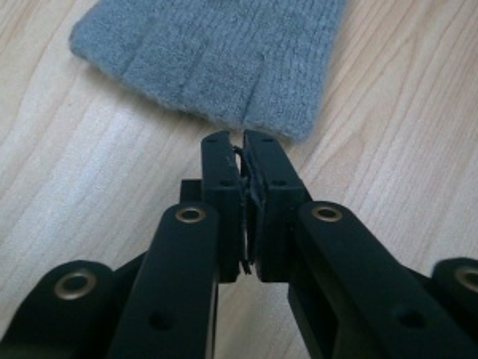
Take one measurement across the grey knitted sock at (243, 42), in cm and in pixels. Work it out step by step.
True size ≈ 8.9 cm
Opposite edges: (90, 12), (328, 59)
Size in pixels = sqrt((328 - 90)^2 + (59 - 12)^2) = 243 px
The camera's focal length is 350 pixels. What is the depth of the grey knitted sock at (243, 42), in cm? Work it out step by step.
Depth = focal length * true size / size in pixels = 350 * 8.9 / 243 = 12.8 cm
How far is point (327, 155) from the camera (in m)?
0.128
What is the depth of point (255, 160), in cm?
9.2
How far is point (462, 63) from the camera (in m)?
0.141
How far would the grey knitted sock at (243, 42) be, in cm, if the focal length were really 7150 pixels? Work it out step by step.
Depth = focal length * true size / size in pixels = 7150 * 8.9 / 243 = 261.9 cm
